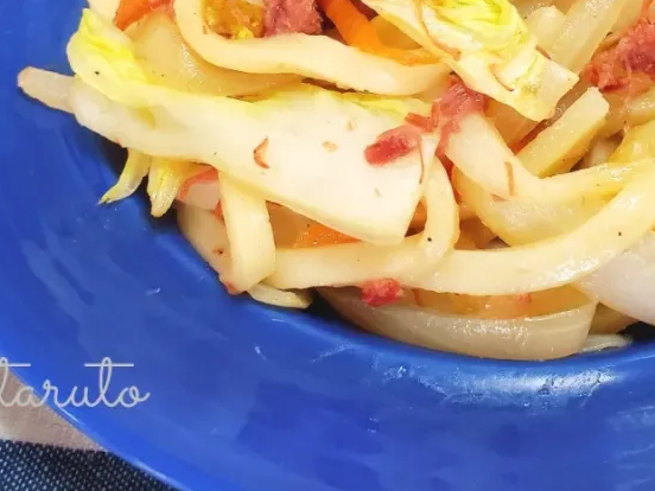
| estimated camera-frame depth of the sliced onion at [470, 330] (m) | 0.262 |
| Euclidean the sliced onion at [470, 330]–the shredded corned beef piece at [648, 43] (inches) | 2.7 |
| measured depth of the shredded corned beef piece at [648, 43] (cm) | 27.0 |
